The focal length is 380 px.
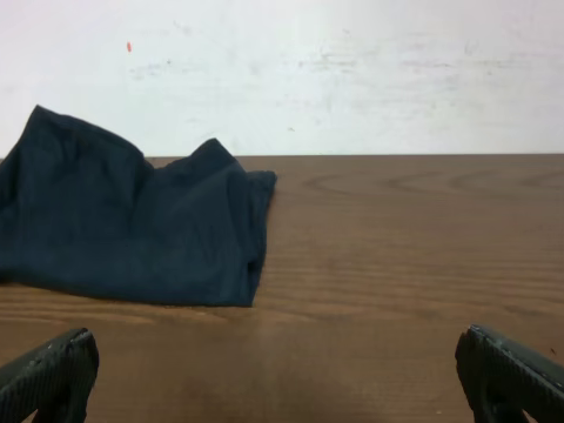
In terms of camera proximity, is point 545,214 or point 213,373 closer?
point 213,373

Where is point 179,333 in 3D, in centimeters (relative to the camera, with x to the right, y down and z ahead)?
(-8.3, 9.8, 30.7)

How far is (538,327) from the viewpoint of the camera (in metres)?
0.312

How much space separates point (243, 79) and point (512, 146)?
44.7 centimetres

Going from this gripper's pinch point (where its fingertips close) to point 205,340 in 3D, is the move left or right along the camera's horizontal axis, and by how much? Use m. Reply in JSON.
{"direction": "left", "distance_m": 0.059}

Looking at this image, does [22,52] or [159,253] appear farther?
[22,52]

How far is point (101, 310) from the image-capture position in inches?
12.85

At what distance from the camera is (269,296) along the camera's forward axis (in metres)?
0.343

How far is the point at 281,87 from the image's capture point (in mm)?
566

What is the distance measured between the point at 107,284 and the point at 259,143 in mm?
358

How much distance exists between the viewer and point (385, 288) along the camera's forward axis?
35.2cm

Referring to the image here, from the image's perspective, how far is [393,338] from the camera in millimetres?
302

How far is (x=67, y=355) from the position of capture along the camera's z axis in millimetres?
82

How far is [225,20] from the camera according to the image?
51.7 cm

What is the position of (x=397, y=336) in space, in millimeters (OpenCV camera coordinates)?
(92, 100, 304)

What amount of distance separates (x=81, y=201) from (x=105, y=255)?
86mm

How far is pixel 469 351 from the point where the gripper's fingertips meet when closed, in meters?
0.046

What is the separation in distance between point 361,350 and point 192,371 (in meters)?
0.128

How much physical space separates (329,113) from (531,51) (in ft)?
0.987

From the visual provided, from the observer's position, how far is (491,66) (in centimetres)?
55.7

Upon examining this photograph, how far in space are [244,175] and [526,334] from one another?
0.288 m

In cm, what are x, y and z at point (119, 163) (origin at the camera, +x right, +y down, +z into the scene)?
(-17.9, -5.2, 41.9)

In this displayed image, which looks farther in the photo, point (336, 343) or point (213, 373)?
point (336, 343)

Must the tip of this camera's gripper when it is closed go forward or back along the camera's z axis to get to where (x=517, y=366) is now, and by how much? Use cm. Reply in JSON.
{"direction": "back", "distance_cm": 2.2}

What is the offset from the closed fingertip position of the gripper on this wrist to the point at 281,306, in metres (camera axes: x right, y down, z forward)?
(0.001, 0.049, 0.238)

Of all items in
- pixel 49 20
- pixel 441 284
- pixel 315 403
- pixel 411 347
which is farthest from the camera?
pixel 49 20

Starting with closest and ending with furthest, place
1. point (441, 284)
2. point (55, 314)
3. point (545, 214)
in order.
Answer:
1. point (55, 314)
2. point (441, 284)
3. point (545, 214)
